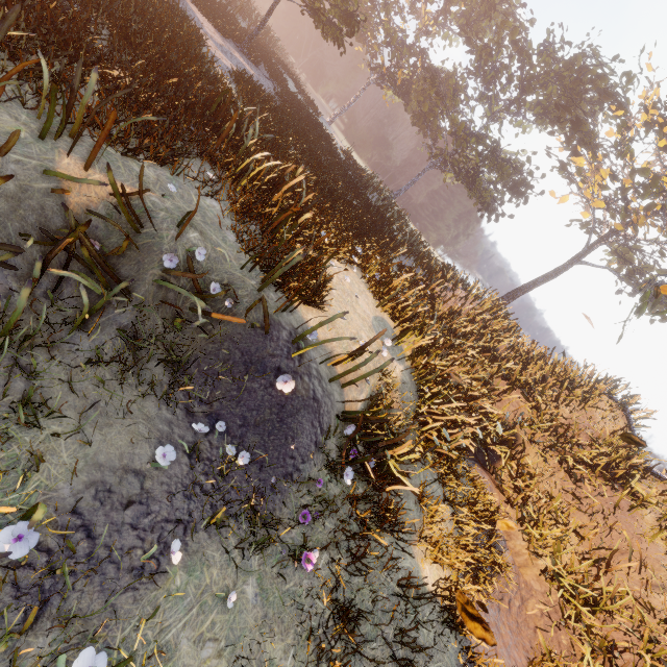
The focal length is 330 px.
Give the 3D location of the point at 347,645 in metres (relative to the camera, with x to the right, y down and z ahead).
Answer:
(0.18, 4.06, 4.34)

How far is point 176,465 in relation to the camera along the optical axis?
4.06 m

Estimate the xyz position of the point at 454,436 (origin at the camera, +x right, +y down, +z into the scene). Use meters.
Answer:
(3.08, 2.60, 8.46)

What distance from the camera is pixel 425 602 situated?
17.9ft

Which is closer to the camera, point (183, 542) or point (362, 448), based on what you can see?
point (183, 542)

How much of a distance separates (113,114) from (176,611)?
520 cm

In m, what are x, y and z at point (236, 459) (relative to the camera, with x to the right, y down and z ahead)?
(-1.31, 1.69, 4.48)

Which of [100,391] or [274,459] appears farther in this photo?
[274,459]

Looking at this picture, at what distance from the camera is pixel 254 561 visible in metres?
4.13

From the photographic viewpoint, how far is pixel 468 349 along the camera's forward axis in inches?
519

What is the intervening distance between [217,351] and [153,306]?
1.07m

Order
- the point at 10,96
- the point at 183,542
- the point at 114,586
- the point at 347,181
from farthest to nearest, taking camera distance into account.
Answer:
the point at 347,181
the point at 10,96
the point at 183,542
the point at 114,586

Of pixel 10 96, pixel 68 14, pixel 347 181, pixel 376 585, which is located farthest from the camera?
pixel 347 181

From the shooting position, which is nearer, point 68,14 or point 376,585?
point 376,585

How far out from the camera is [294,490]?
4.88m

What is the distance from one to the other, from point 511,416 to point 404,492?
26.0 ft

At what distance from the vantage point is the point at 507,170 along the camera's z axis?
87.7ft

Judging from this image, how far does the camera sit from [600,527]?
10266mm

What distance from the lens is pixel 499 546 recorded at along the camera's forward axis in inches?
348

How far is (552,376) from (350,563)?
13.4 meters

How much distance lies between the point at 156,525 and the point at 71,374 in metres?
1.87

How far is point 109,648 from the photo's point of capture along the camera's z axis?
2.52 m

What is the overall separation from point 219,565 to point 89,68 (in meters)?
7.22
